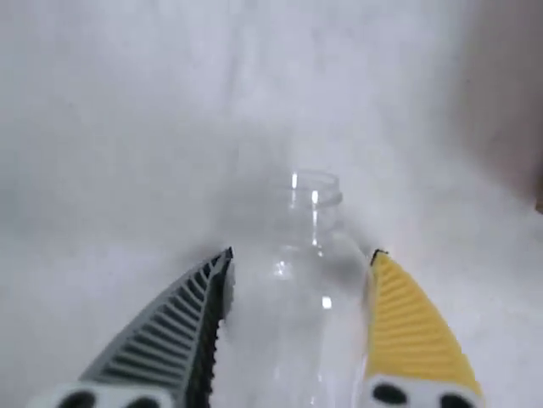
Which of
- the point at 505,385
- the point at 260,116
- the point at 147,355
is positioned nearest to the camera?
the point at 147,355

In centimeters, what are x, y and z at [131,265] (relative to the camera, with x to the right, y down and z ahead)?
(-4.7, 2.0, 12.7)

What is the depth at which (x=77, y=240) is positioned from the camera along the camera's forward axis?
12.4 cm

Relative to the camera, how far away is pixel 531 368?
0.14m

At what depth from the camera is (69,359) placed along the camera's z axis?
0.455 ft

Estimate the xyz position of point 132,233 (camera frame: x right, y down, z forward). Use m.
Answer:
(-0.045, 0.009, 0.124)

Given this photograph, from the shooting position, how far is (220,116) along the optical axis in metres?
0.11

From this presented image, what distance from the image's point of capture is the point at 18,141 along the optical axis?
4.52 inches

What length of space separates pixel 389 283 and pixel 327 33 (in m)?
0.07

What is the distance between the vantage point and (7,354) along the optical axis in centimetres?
13.8

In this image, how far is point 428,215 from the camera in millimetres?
123

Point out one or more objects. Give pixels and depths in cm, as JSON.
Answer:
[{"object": "uncapped bottle", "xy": [314, 194], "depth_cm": 12.0}]

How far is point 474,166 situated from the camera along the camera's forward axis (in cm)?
11.8

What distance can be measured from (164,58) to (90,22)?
0.84 inches

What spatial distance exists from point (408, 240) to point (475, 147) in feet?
0.11

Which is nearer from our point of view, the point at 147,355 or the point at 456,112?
the point at 147,355

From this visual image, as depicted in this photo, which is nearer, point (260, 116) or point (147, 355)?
point (147, 355)

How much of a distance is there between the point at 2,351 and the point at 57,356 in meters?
0.02
